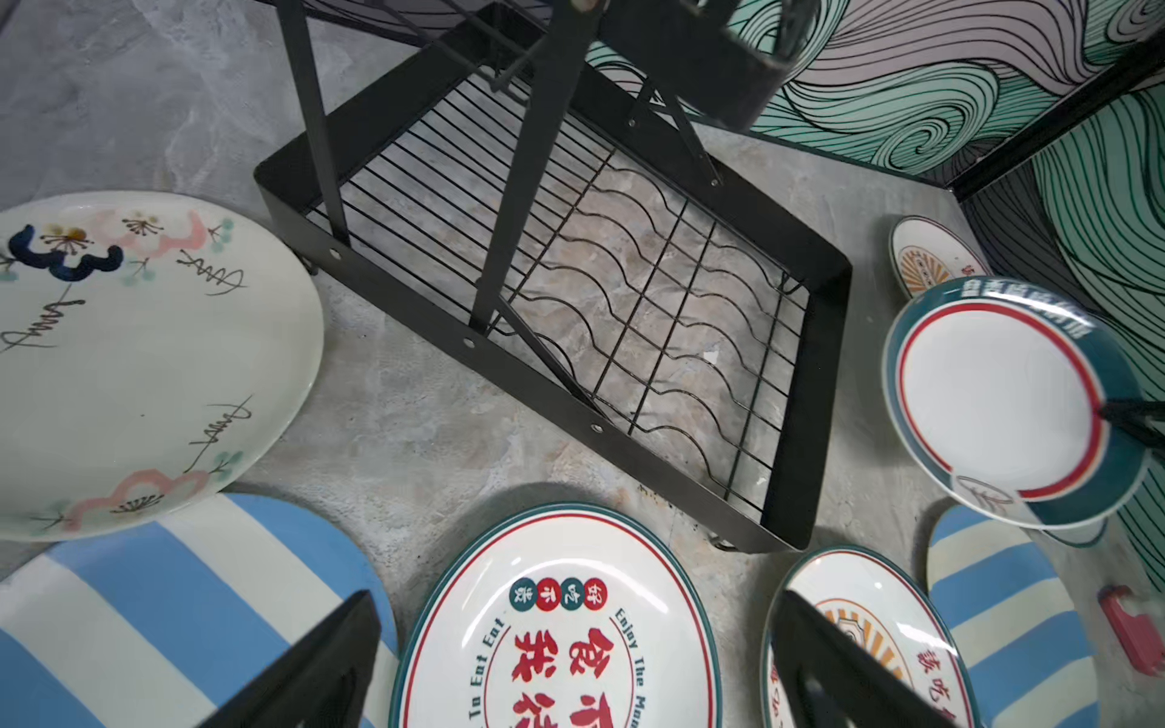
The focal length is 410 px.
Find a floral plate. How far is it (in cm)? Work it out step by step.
Pixel: (164, 316)
Edges: (161, 193), (161, 514)
Apparent size = 514 - 193 = 321 px
Physical size ≈ 19.2 cm
Depth = focal length · physical size / apparent size = 410 · 19.2 / 321 = 24.5 cm
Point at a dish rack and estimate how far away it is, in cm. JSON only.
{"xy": [649, 304], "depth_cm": 36.7}
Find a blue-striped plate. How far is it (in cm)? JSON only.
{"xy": [147, 617], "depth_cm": 20.7}
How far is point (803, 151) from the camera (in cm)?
62.8
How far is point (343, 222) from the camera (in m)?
0.228
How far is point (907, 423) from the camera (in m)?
0.343
